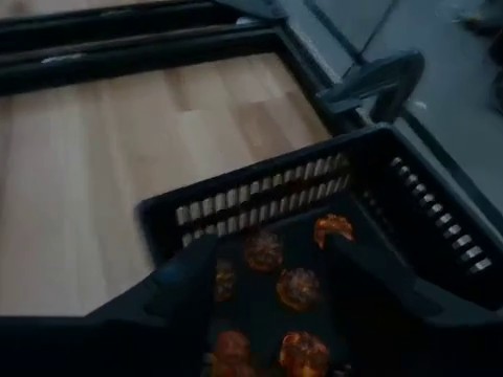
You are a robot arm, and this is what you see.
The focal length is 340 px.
> lateral offset of the black slotted plastic bin at <443, 226> from the gripper fingers?
right by 101 mm
> camera to the black slotted plastic bin at <443, 226> distance pls
approximately 184 mm
